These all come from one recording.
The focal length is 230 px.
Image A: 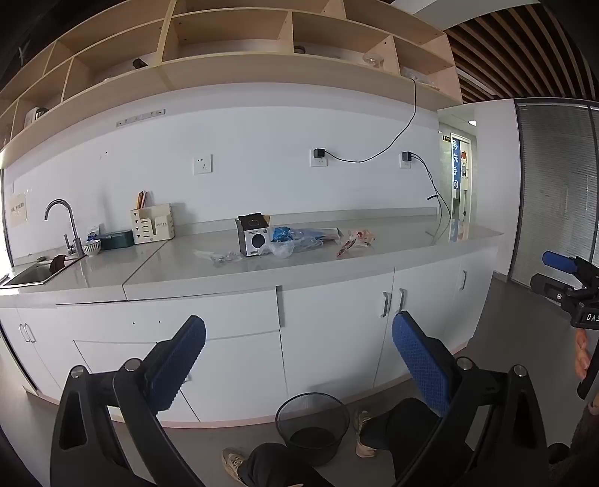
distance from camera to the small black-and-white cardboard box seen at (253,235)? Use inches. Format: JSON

{"result_in": 27.3}

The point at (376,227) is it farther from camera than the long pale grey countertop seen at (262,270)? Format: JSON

{"result": true}

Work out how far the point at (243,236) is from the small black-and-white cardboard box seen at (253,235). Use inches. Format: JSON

{"result_in": 1.3}

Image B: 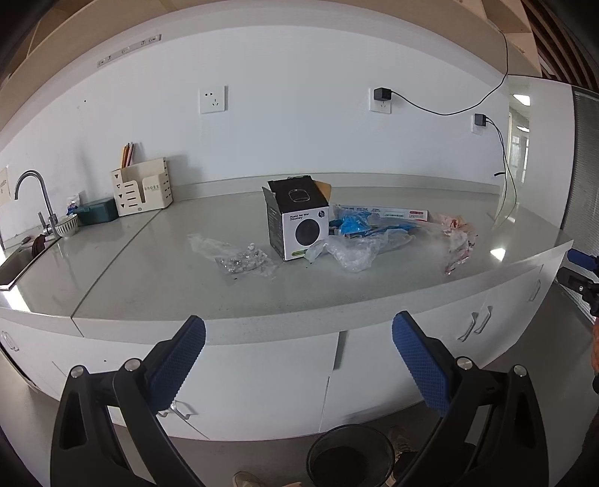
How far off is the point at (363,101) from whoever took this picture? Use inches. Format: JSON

{"result_in": 27.4}

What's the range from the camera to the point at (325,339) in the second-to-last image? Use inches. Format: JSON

{"result_in": 29.8}

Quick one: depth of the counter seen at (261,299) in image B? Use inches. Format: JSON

{"result_in": 11.8}

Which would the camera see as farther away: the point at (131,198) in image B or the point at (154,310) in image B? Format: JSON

{"result": "point at (131,198) in image B"}

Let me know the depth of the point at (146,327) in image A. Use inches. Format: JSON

{"result_in": 22.5}

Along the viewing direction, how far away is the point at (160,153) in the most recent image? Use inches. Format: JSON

{"result_in": 26.2}

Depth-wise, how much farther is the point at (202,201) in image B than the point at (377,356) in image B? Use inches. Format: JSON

{"result_in": 12.4}

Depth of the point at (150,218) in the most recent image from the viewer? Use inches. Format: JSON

{"result_in": 23.6}

